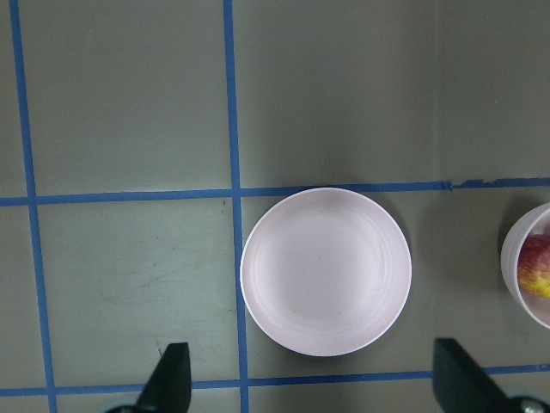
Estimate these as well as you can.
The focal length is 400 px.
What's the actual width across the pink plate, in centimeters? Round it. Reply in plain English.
From the image, the width of the pink plate is estimated at 20 cm.
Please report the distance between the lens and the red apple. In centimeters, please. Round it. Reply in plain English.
Measured from the camera, the red apple is 43 cm away.
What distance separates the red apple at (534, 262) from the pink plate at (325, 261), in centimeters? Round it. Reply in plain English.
In the real scene, the red apple at (534, 262) and the pink plate at (325, 261) are separated by 23 cm, point to point.
